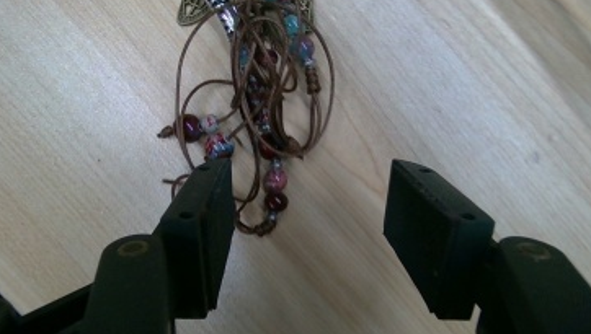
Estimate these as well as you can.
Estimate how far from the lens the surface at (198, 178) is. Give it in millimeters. Roughly 86 millimeters.
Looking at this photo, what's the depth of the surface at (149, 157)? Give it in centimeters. Roughly 12.4 centimeters.
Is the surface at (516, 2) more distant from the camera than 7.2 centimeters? Yep.
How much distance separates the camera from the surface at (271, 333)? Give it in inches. Roughly 5.1 inches.
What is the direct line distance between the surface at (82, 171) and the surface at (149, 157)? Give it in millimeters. Roughly 25 millimeters.
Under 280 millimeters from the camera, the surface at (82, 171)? Yep.
